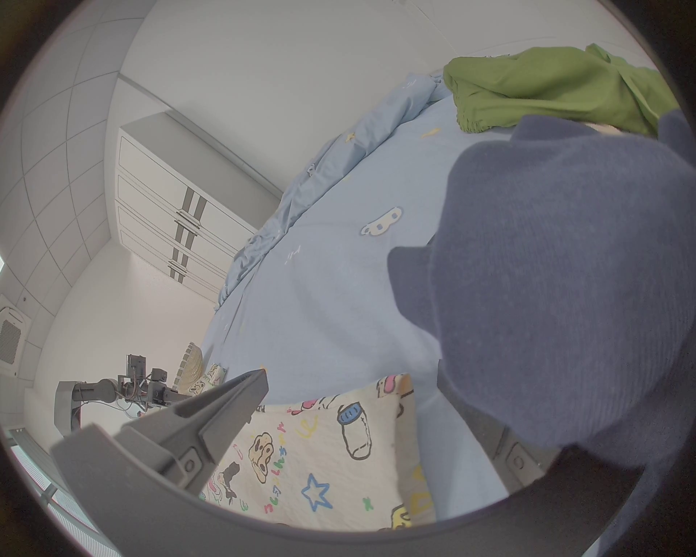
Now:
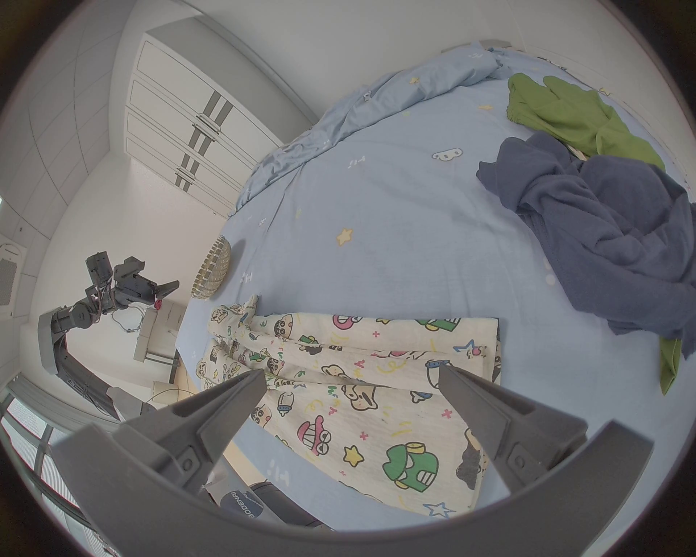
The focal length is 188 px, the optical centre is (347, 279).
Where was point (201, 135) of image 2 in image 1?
[185, 230]
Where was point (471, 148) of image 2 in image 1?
[411, 200]
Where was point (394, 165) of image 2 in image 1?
[320, 257]
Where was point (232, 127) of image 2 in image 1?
[210, 221]
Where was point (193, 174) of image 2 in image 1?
[184, 266]
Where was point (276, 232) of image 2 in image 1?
[226, 347]
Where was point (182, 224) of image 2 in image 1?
[179, 314]
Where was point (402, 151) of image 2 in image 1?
[331, 232]
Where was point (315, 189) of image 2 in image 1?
[259, 294]
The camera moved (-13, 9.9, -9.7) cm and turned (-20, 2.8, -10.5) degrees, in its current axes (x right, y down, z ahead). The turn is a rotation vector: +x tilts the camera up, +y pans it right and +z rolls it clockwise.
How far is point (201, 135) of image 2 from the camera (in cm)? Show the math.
Match in image 1: (185, 230)
Lens distortion: too large to triangulate
Depth ≈ 104.2 cm
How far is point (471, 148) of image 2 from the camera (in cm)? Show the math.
Match in image 1: (411, 200)
Lens distortion: too large to triangulate
Depth ≈ 23.9 cm
